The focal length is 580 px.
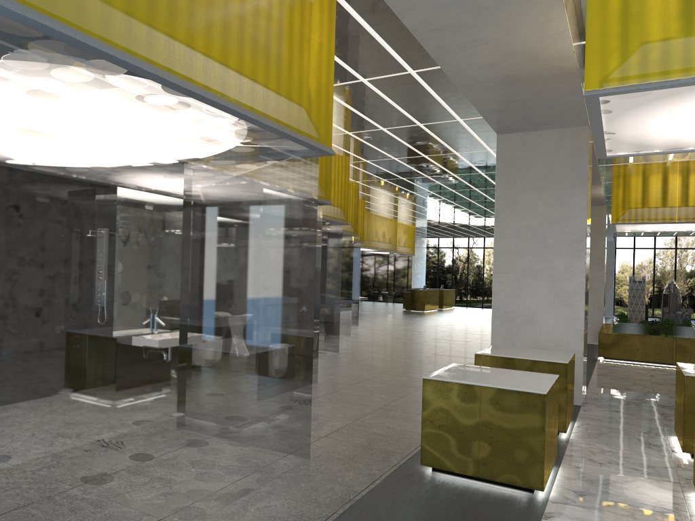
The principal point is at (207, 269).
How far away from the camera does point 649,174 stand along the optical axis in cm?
1681

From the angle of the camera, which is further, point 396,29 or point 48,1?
point 396,29

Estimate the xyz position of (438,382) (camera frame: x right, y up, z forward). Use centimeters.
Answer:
(273, -134, 682)

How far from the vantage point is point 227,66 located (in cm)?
539

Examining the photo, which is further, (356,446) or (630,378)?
(630,378)

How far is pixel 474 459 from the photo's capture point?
658 cm

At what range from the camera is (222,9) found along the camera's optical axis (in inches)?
209

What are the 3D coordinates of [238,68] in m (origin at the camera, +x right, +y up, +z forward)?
(0.31, 1.92, 5.56)

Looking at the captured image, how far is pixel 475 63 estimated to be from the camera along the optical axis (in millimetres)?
8097

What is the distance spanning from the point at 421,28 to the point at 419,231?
40.0m

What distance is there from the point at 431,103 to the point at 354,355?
792 cm

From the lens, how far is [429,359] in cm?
1670

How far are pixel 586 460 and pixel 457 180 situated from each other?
15.1 metres

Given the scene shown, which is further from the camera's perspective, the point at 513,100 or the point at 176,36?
the point at 513,100

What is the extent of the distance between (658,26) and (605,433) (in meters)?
6.47

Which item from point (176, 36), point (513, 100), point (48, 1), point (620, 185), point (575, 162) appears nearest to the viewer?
point (48, 1)

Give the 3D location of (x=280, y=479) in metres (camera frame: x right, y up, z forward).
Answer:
(0.83, -2.38, 6.56)

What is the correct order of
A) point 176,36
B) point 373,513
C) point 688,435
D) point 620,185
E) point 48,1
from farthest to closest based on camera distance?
point 620,185 > point 688,435 > point 373,513 > point 176,36 > point 48,1

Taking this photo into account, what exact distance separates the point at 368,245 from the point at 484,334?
8700mm

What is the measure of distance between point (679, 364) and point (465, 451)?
4766mm

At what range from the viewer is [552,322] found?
11380 millimetres

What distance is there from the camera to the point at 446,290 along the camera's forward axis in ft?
148

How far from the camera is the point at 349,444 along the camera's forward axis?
800 centimetres
